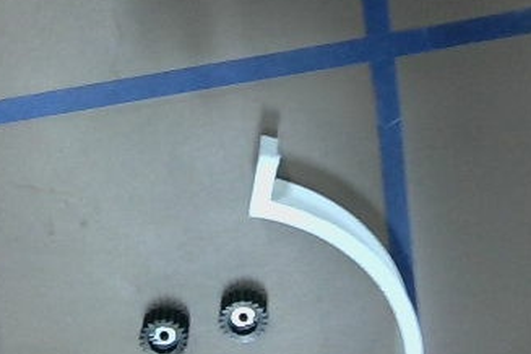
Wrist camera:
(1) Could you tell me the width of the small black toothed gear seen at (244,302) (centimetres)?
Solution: 2.1 centimeters
